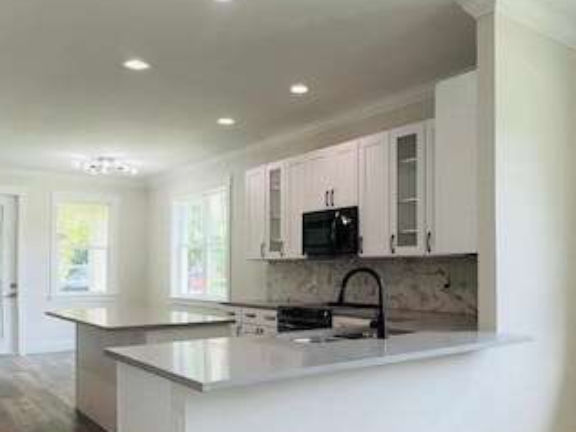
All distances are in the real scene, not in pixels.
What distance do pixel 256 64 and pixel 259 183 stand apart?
1980 mm

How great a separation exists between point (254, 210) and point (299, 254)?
2.96 feet

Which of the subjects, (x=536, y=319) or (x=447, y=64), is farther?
(x=447, y=64)

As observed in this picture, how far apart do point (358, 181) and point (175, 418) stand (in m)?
3.05

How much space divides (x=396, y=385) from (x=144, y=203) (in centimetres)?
695

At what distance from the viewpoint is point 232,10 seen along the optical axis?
10.1 feet

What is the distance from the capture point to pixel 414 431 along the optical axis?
2530 millimetres

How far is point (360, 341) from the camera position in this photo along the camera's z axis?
2535mm

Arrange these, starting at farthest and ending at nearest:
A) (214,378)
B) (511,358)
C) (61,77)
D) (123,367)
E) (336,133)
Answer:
(336,133) > (61,77) > (511,358) > (123,367) > (214,378)

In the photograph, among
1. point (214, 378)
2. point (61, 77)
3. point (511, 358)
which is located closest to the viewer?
point (214, 378)

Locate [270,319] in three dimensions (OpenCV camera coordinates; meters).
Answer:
(-0.17, 0.93, 4.93)

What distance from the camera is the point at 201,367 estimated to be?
74.6 inches

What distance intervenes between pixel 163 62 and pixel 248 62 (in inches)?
22.9

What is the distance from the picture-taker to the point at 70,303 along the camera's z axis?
792 cm

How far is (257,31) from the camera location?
133 inches

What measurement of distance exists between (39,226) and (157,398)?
6527mm

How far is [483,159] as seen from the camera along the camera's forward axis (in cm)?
307

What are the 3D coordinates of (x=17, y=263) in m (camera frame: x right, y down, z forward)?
(-3.78, 0.66, 7.47)

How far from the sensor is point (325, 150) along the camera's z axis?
16.3 feet

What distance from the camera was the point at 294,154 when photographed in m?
6.03

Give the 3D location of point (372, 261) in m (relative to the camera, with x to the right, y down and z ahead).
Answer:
(0.75, 0.42, 5.10)

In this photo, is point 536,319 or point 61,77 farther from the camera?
point 61,77

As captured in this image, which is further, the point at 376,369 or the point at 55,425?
the point at 55,425
